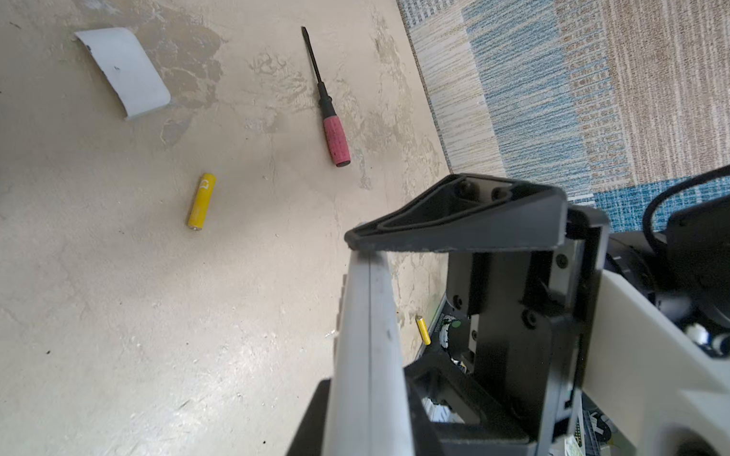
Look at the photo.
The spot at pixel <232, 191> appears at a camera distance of 28 cm.
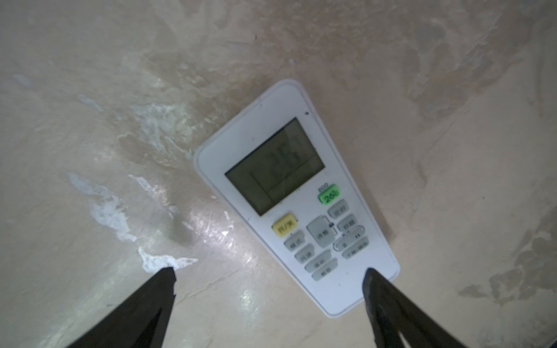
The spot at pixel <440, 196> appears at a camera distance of 13 cm.
